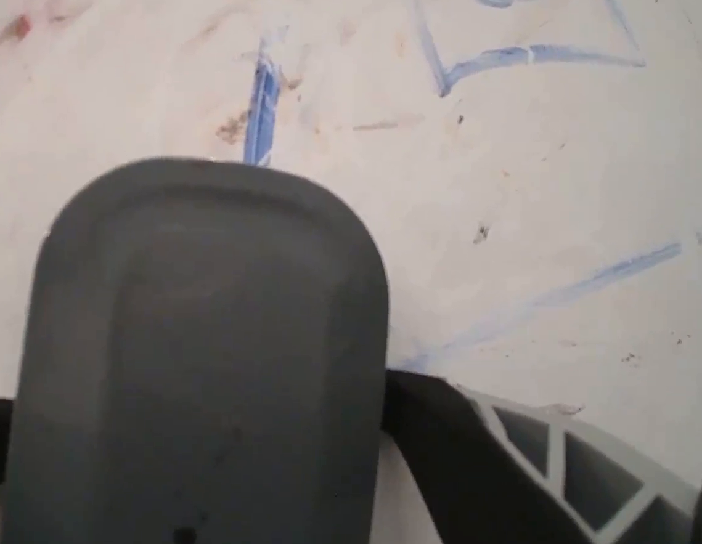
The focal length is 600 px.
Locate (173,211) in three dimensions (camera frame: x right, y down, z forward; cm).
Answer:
(-2.6, -0.9, 8.7)

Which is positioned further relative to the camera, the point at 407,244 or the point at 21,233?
the point at 407,244

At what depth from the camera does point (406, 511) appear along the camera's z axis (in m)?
0.13

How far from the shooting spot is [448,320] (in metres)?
0.13

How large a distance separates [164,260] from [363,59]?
6.6 centimetres

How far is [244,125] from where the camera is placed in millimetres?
116

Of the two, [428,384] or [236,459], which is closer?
[236,459]

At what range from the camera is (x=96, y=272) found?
3.28 inches

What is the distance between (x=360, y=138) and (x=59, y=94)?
6.1cm

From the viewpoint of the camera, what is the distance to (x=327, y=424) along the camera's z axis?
9.4 centimetres

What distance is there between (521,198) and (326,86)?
0.162ft

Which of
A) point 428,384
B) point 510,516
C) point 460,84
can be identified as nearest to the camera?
point 510,516

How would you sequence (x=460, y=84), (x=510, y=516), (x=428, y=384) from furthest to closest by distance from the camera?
(x=460, y=84) > (x=428, y=384) > (x=510, y=516)

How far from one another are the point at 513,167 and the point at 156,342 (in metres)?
0.09

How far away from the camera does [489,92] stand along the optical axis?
13.7 cm

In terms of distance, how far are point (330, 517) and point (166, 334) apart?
3.8cm

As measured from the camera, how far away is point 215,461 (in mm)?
87

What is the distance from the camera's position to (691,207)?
0.516 ft

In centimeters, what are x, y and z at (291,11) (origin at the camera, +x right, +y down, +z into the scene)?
(-1.0, -5.4, 12.1)

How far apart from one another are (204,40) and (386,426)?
8.3 centimetres

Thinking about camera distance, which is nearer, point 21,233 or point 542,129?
point 21,233

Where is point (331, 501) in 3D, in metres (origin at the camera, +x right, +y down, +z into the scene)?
(-0.002, 0.035, 0.094)

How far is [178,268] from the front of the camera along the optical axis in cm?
8.7
